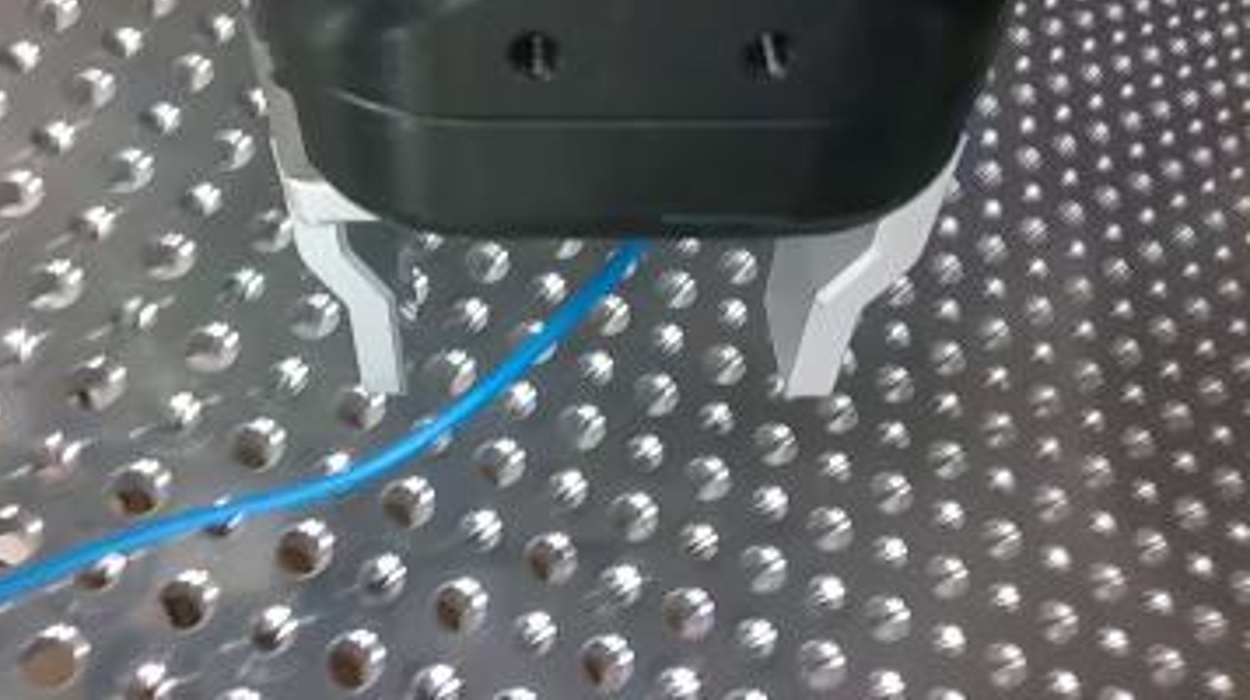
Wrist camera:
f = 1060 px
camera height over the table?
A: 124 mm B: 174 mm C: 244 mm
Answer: B: 174 mm
